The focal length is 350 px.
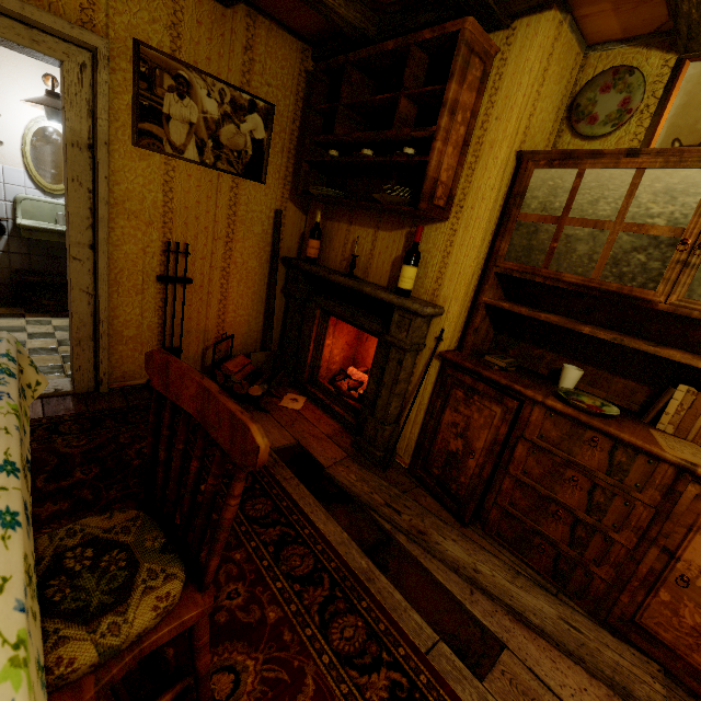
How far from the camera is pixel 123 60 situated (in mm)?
2160

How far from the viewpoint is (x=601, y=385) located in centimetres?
210

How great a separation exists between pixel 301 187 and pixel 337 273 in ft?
2.61

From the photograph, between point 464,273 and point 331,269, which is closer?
point 464,273

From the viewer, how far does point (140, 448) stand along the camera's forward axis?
87.5 inches

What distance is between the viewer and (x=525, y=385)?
6.61 feet

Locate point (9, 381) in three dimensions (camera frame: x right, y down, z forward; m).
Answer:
(-1.12, 0.10, 1.15)

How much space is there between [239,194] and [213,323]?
1127mm

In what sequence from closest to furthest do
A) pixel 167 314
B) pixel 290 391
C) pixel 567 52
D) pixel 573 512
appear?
pixel 573 512 < pixel 567 52 < pixel 167 314 < pixel 290 391

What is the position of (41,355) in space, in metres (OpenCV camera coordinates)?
(-2.71, 0.04, 3.07)

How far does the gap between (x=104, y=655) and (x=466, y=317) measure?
7.42 feet

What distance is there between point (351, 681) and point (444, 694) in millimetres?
358

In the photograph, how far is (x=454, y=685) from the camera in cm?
137

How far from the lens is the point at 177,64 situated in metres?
2.33

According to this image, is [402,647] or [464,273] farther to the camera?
[464,273]

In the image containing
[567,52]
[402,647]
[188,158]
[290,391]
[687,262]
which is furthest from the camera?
[290,391]

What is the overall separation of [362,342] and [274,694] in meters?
2.76

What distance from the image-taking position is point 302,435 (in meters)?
2.77

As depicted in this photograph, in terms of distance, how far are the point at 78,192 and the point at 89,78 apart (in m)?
0.65

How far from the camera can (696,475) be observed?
1473mm

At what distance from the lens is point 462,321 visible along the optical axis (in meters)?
2.37

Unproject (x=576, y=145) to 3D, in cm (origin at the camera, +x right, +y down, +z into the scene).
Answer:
(143, -130, 222)
